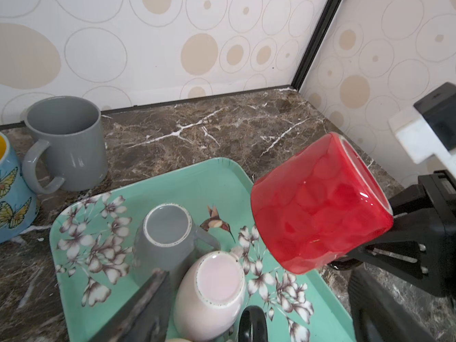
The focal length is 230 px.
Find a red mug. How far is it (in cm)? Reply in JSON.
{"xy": [321, 207], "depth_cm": 16.1}
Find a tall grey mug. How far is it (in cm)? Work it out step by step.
Pixel: (63, 120)
Endpoints: (59, 96), (66, 190)
Size in the image = √((66 - 59)² + (190 - 96)²) = 94 px
Actual size ≈ 13.0 cm
Depth = focal length · actual size / size in the image = 230 · 13.0 / 94 = 31.8 cm
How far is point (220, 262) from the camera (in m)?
0.254
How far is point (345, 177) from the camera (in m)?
0.151
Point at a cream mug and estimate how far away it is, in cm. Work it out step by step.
Pixel: (211, 290)
Endpoints: (180, 283), (242, 302)
Size in the image = √((242 - 180)² + (302 - 283)²) = 65 px
Actual size ≈ 6.9 cm
Depth = focal length · actual size / size in the image = 230 · 6.9 / 65 = 24.4 cm
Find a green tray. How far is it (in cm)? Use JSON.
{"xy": [92, 240], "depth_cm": 31.9}
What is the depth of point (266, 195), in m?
0.189
